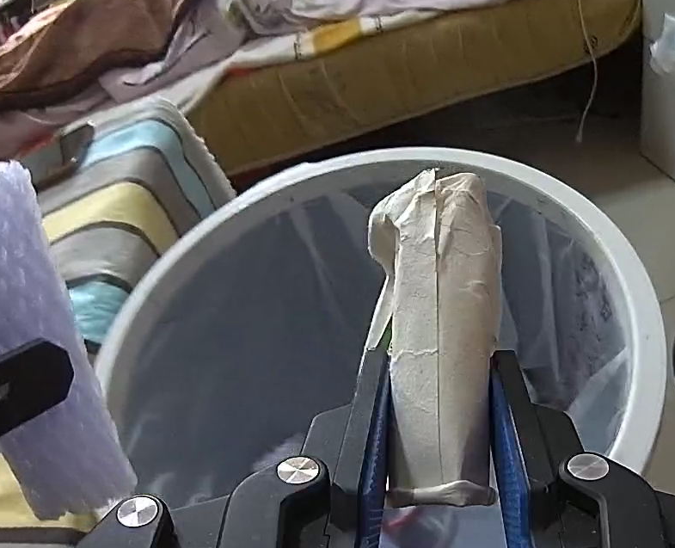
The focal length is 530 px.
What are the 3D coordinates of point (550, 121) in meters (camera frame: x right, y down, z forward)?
(0.472, -0.342, 1.086)

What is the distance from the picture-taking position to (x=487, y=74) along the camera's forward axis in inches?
31.96

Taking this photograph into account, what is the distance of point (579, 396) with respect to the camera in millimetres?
239

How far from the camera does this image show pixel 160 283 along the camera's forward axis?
262mm

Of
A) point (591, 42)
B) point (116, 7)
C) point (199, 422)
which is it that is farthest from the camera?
point (116, 7)

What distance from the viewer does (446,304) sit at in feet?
0.36

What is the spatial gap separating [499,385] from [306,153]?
82.4cm

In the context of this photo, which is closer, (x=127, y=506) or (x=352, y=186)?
(x=127, y=506)

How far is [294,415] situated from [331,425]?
217 mm

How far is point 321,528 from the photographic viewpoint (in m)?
0.07

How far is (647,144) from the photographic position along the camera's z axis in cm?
89.9

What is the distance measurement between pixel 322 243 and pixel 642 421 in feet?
0.66

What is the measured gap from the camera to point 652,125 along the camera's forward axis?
85.6 centimetres

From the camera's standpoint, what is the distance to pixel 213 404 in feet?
0.89

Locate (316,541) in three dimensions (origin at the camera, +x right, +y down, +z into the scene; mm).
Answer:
(-5, 39, 72)

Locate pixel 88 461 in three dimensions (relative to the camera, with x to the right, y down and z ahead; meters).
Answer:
(-0.074, 0.054, 0.136)

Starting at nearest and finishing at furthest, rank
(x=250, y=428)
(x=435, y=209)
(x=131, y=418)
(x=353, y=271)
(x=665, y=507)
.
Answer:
(x=665, y=507) → (x=435, y=209) → (x=131, y=418) → (x=250, y=428) → (x=353, y=271)

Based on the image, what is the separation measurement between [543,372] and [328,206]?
0.16m

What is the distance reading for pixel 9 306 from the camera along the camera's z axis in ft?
0.44

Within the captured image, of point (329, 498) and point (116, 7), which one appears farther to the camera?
point (116, 7)

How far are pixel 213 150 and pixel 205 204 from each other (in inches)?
15.86

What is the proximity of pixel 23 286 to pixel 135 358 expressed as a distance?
109 millimetres

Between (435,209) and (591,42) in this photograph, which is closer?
(435,209)
